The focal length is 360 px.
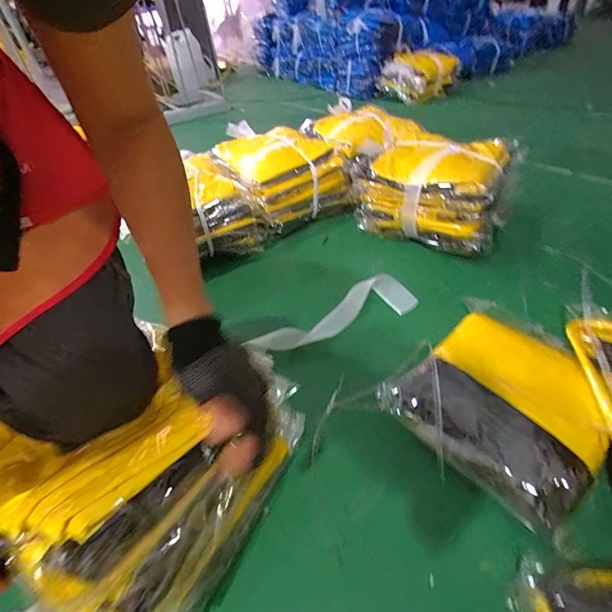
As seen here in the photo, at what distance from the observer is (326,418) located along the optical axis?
1.897ft

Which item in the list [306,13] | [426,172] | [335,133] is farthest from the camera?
[306,13]

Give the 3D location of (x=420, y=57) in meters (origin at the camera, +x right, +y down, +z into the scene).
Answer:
(0.599, -1.298, 1.865)

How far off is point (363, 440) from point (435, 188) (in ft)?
1.795

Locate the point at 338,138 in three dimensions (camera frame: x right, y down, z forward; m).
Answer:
(0.092, -0.466, 0.998)

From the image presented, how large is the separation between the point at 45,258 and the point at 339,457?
437mm

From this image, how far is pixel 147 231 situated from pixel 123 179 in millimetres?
50

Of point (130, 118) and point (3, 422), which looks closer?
point (130, 118)

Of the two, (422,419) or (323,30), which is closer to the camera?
(422,419)

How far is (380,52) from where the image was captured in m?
1.858

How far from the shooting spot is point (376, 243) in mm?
919

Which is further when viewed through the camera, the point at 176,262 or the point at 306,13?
the point at 306,13

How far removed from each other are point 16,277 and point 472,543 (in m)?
0.553

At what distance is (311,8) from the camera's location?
2155 millimetres

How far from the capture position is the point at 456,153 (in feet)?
2.608

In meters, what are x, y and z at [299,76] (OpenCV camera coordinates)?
(-0.043, -1.544, 2.414)

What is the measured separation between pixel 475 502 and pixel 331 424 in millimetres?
218

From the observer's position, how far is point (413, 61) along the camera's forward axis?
1.879 meters

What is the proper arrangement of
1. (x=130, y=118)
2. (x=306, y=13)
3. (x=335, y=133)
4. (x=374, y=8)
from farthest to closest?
(x=306, y=13), (x=374, y=8), (x=335, y=133), (x=130, y=118)

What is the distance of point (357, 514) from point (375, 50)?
6.982 ft

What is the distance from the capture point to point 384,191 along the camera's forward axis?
82.9 centimetres

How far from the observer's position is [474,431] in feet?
1.468

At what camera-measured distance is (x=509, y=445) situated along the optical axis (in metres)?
0.425
